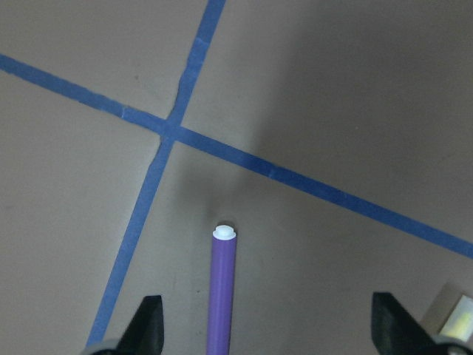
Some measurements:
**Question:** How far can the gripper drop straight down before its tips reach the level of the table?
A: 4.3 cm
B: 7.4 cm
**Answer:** B

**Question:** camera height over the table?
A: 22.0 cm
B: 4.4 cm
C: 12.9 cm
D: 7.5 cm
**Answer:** A

